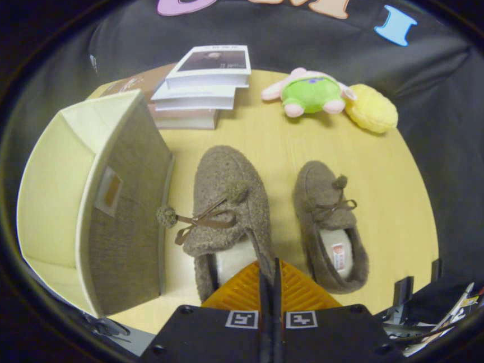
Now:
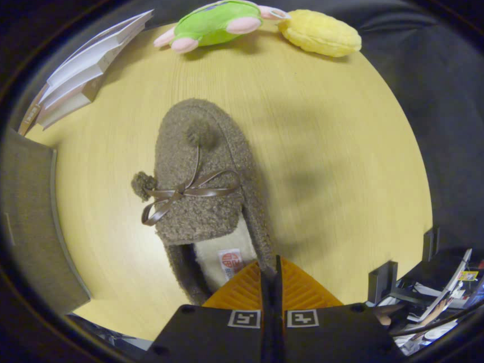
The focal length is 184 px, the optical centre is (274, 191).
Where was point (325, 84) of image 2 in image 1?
[371, 156]
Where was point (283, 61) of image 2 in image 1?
[346, 136]
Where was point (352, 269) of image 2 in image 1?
[385, 277]
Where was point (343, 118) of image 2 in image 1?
[382, 180]
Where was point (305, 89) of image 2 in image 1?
[361, 160]
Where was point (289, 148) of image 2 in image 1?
[354, 197]
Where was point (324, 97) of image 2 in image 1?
[371, 165]
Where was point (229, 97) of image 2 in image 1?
[319, 159]
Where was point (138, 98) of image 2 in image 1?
[255, 141]
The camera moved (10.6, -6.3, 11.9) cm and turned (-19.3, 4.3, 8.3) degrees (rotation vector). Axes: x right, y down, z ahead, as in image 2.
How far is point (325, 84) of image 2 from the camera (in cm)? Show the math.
Match in image 1: (371, 156)
Lens distortion: too large to triangulate
Depth: about 25.3 cm
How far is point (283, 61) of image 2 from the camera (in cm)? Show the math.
Match in image 1: (346, 136)
Lens distortion: too large to triangulate
Depth: about 24.0 cm
